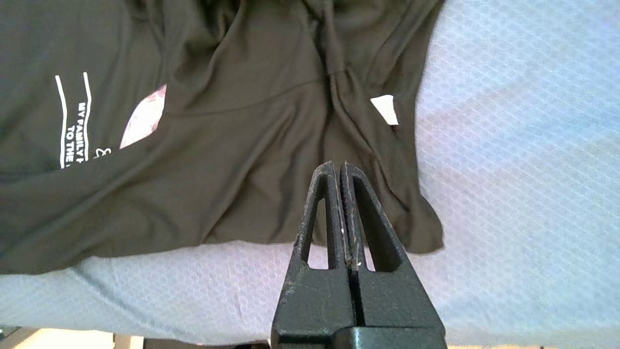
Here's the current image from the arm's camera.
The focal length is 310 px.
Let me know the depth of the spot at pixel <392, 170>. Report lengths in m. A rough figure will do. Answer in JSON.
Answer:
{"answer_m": 0.22}
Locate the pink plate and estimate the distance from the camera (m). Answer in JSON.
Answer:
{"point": null, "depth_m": null}
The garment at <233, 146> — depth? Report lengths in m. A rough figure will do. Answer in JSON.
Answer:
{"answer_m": 0.26}
